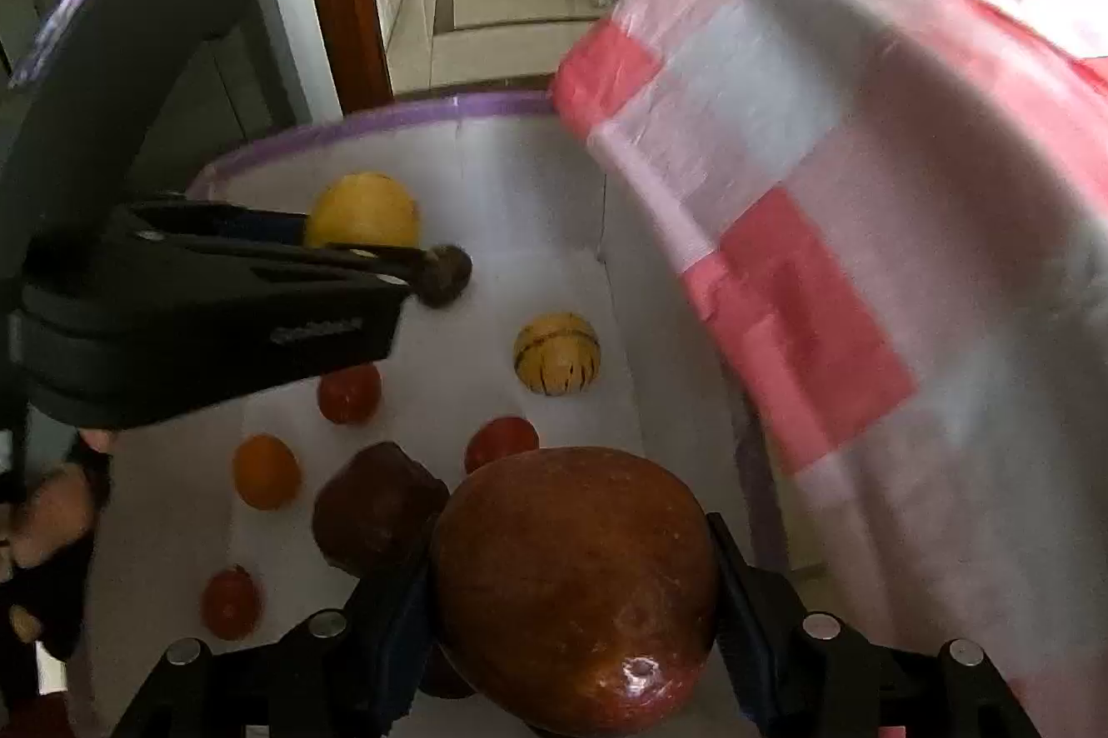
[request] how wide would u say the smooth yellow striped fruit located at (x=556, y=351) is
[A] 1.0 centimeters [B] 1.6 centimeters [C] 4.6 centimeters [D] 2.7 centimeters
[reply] C
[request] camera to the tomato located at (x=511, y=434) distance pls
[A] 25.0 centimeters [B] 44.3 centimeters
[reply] A
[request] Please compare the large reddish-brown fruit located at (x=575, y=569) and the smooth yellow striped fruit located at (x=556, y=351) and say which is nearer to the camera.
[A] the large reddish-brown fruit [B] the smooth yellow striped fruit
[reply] A
